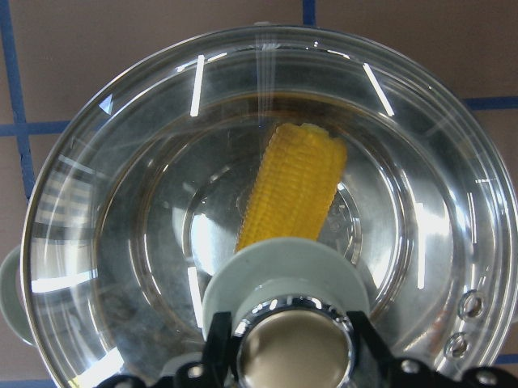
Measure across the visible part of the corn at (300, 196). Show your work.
True span ≈ 4.9 cm
Opposite edges: (255, 181), (330, 206)
Span in pixels = sqrt((330 - 255)^2 + (206 - 181)^2) = 79 px
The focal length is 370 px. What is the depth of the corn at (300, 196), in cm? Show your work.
Depth = focal length * true span / span in pixels = 370 * 4.9 / 79 = 22.9 cm
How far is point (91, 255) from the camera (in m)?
0.201
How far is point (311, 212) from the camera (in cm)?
22.5
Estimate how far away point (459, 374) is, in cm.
19.7
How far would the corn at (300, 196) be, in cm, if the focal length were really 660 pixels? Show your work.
Depth = focal length * true span / span in pixels = 660 * 4.9 / 79 = 40.9 cm
